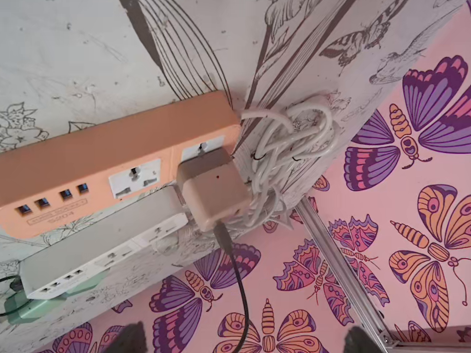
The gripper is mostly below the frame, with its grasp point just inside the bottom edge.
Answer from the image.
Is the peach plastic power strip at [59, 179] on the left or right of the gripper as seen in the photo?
Left
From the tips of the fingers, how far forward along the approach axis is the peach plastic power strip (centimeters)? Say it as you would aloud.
Nine centimetres
